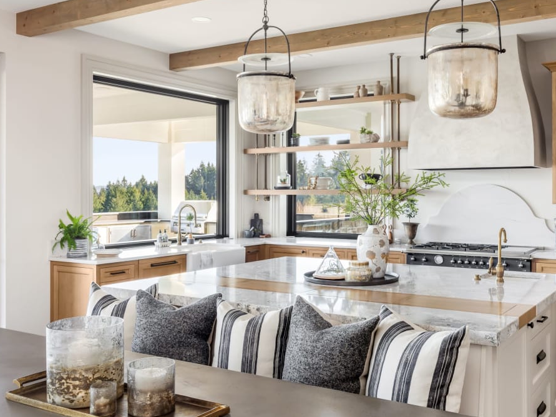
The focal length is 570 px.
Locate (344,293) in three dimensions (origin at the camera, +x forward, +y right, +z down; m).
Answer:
(2.80, 0.33, 0.42)

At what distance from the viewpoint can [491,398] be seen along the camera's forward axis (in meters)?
2.09

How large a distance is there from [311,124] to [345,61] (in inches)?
34.9

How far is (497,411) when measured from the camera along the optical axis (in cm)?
213

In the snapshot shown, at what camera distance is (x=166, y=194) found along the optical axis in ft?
19.7

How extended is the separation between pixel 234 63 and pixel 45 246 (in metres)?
2.46

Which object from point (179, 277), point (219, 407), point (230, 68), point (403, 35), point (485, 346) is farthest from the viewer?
point (230, 68)

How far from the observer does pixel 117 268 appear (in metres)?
4.56

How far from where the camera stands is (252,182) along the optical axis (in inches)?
271

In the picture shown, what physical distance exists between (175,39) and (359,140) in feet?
7.20

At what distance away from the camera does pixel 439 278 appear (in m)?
3.21

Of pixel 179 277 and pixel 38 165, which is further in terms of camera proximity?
pixel 38 165

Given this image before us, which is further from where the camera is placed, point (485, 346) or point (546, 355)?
point (546, 355)

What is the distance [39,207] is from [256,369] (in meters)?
3.07

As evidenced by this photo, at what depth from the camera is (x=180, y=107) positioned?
6182mm

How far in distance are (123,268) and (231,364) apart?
256 centimetres

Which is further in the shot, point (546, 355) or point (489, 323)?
point (546, 355)

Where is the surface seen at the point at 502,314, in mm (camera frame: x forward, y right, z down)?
(2241, 905, 426)

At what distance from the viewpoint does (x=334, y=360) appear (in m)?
2.00

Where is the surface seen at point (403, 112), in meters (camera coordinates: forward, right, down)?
(5.89, 1.31, -1.00)

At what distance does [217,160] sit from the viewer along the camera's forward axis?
6.68 metres

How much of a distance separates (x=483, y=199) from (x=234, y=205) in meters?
2.76

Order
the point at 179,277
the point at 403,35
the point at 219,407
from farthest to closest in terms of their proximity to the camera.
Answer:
the point at 403,35 → the point at 179,277 → the point at 219,407
